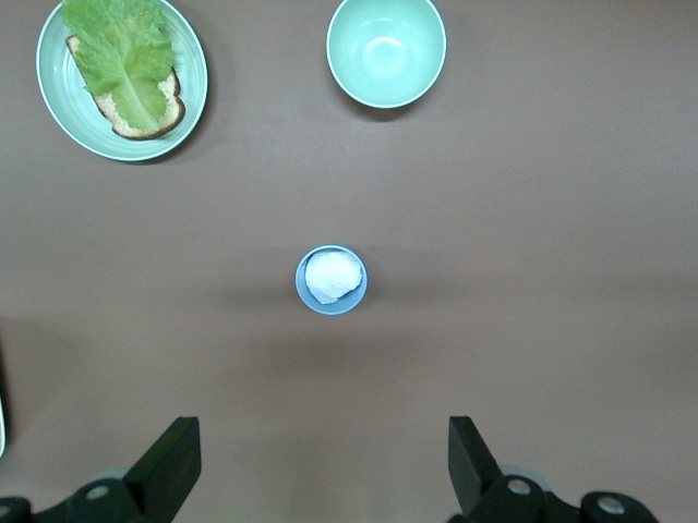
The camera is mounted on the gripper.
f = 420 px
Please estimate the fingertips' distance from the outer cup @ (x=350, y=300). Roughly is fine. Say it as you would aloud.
Thirty-four centimetres.
